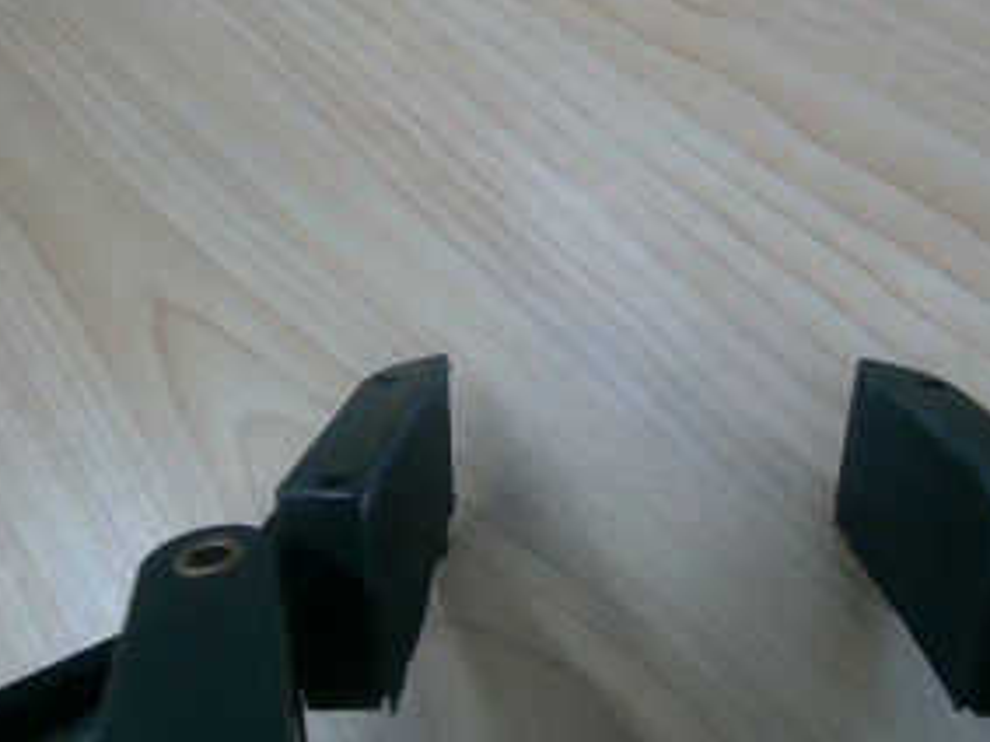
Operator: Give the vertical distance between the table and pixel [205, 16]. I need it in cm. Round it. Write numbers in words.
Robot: zero centimetres
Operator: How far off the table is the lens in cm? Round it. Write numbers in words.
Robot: eleven centimetres
